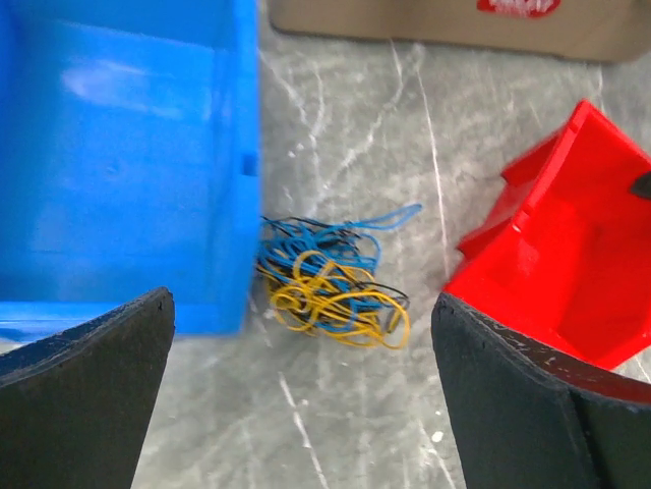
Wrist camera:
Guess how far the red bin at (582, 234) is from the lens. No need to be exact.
Close to 40 centimetres.
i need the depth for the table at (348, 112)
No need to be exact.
36 centimetres, roughly.
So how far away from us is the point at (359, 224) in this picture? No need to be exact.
About 33 centimetres from the camera.
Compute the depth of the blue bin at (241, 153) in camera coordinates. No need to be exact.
20 centimetres.
